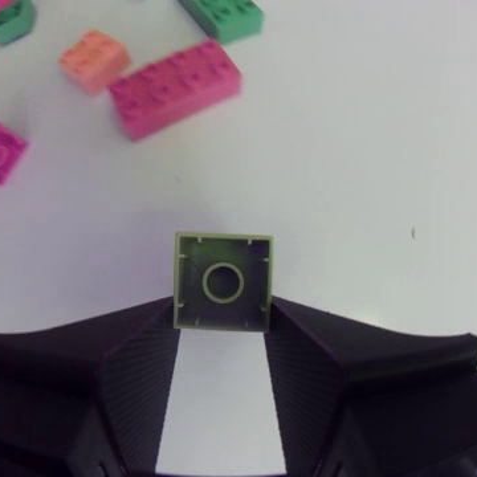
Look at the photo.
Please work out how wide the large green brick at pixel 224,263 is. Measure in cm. 3.2cm
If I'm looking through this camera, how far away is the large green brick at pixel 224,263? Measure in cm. 9.9cm
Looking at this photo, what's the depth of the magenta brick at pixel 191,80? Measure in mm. 134mm
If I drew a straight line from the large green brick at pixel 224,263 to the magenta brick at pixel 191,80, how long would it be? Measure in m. 0.091m
